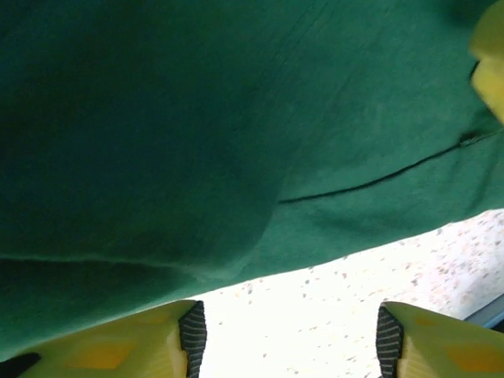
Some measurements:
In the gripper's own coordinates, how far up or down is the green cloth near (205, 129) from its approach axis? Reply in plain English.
In the gripper's own frame, the vertical correction needed to align with the green cloth near (205, 129) is 1.7 inches up.
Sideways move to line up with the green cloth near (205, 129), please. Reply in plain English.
Seen from the wrist camera, the green cloth near (205, 129) is offset from the fingertips by 0.9 inches to the left.
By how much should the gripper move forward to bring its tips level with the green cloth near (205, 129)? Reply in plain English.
The gripper's remaining advance to be level with the green cloth near (205, 129) is 1.1 inches.
